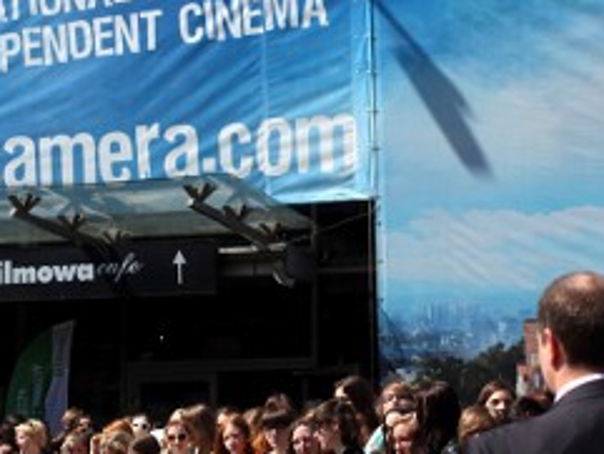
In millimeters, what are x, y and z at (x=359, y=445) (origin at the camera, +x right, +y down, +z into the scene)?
(315, 1189, 8670)

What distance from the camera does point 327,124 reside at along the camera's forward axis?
14136mm

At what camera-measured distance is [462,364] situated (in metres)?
13.3

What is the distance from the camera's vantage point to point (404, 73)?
13826 mm

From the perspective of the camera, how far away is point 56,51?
1528 centimetres

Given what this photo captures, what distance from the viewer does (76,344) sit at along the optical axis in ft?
52.0

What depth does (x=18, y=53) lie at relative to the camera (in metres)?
15.4

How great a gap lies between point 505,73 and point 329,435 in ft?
18.6

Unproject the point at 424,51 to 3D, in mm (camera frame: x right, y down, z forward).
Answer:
(1066, -1521, 13782)

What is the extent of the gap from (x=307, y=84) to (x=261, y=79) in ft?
1.45

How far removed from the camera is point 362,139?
45.8 ft

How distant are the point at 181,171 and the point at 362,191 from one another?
1.77 m

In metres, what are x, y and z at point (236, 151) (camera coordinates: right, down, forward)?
(-0.59, -0.68, 14.44)

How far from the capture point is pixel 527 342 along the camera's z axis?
1315cm

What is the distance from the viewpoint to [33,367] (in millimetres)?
15879

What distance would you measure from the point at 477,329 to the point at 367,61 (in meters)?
2.57
